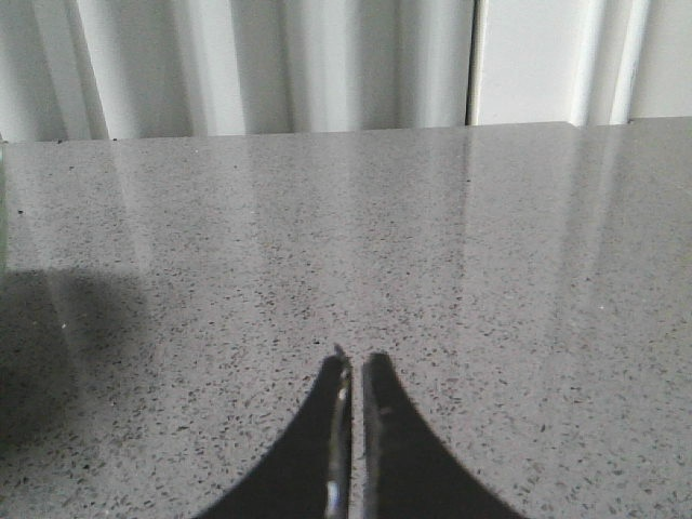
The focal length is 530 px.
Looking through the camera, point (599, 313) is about 282mm away.
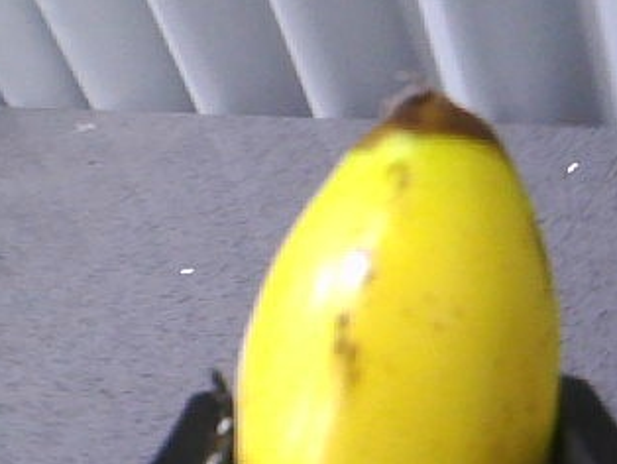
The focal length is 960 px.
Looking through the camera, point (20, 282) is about 751mm away.
